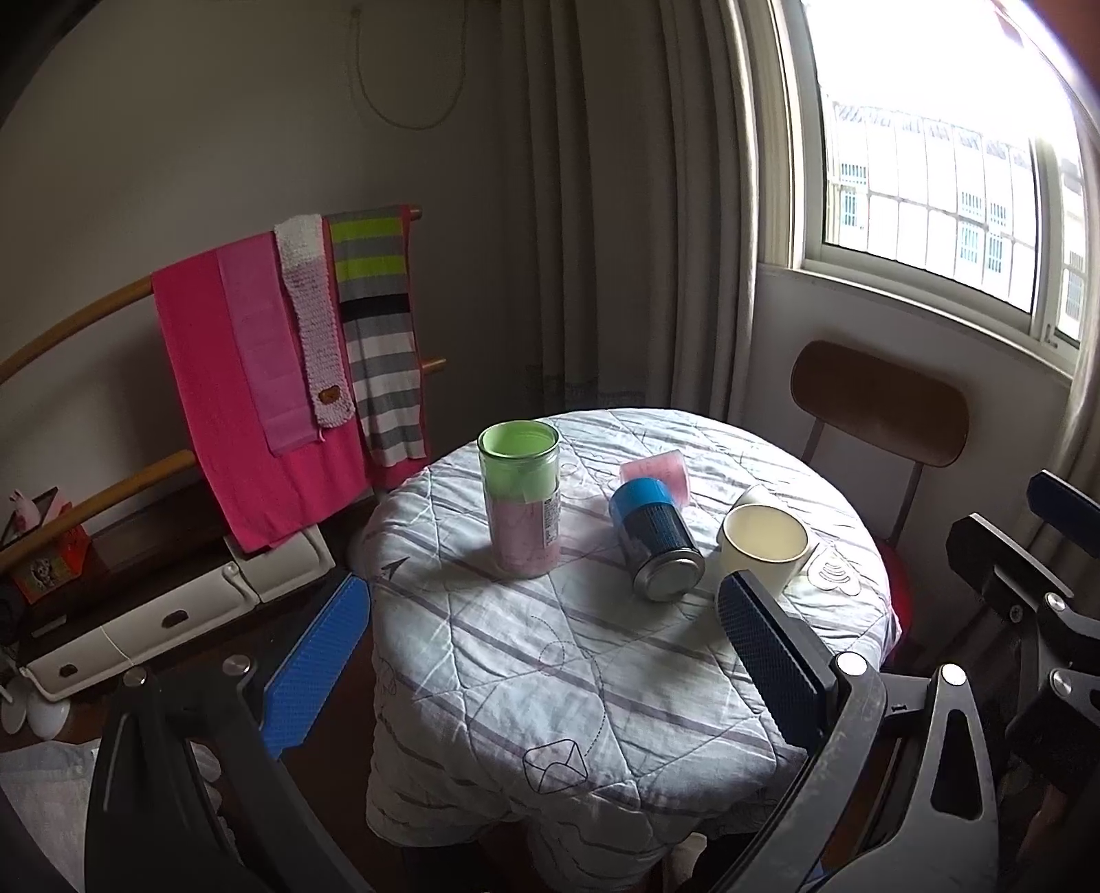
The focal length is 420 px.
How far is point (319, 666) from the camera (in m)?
0.077
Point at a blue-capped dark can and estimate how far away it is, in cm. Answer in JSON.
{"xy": [666, 562], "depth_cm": 31.4}
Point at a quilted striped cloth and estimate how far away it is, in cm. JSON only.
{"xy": [368, 240], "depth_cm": 92.6}
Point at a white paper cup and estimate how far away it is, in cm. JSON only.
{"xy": [765, 540], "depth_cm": 30.8}
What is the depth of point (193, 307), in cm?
69.3
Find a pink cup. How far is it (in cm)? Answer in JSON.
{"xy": [666, 466], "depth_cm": 42.4}
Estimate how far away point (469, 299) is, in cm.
146.3
